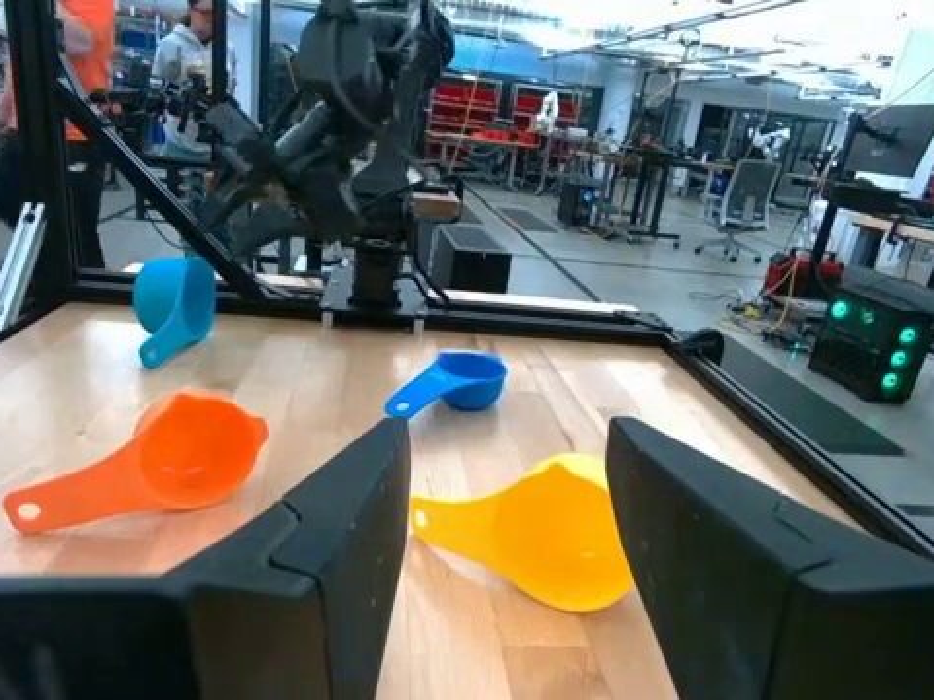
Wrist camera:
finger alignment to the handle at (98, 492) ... 215 mm to the left, 149 mm down.
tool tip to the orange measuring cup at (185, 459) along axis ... 246 mm.
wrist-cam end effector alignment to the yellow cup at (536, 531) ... 35 mm to the right, 162 mm down.
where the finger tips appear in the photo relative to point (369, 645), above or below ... Above.
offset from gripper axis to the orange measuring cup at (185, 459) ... 177 mm to the left, 146 mm down.
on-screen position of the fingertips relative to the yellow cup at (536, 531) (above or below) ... Above.
